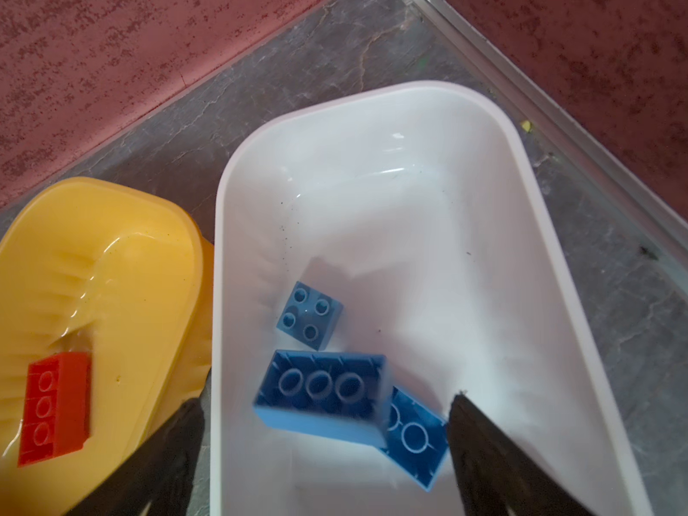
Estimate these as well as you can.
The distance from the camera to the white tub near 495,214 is 6.7 inches.
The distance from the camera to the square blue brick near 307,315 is 7.2 inches.
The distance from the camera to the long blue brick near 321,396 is 5.3 inches.
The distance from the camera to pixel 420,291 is 7.7 inches.
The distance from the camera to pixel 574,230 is 7.8 inches.
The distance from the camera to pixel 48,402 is 7.6 inches.
